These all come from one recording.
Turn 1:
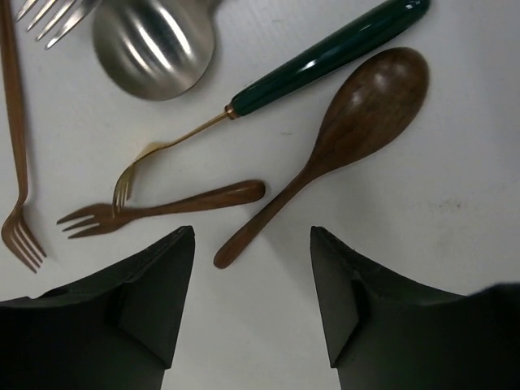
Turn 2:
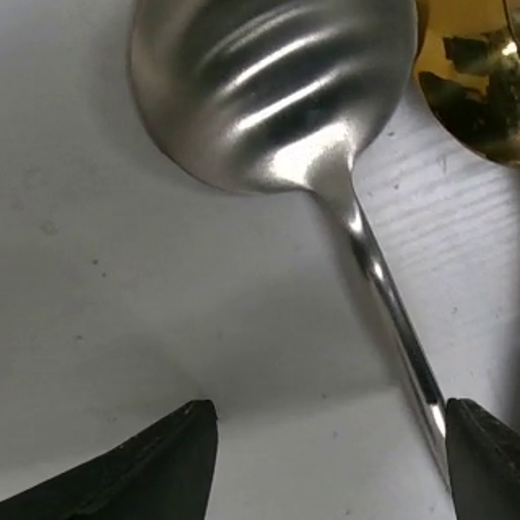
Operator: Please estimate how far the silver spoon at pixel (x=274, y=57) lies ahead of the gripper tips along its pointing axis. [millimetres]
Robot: 18
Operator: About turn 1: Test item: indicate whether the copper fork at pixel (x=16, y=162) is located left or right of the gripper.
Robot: left
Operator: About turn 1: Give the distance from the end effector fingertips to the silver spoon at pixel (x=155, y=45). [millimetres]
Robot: 92
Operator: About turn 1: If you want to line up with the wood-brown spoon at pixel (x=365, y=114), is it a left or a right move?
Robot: right
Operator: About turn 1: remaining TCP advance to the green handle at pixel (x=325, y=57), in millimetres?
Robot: 41
